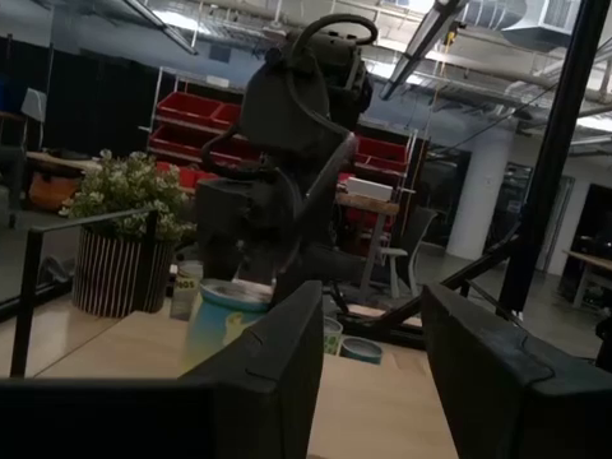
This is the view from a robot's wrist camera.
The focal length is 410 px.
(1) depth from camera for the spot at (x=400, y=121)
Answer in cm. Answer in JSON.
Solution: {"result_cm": 454.9}
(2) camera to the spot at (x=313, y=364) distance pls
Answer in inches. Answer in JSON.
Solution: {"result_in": 3.3}
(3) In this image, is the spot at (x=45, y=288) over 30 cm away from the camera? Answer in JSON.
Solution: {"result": true}
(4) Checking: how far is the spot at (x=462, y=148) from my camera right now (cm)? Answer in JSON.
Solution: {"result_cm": 458.0}
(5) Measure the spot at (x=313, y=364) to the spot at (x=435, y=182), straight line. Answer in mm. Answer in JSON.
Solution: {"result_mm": 4773}
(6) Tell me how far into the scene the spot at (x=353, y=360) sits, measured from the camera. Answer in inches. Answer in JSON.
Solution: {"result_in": 21.0}
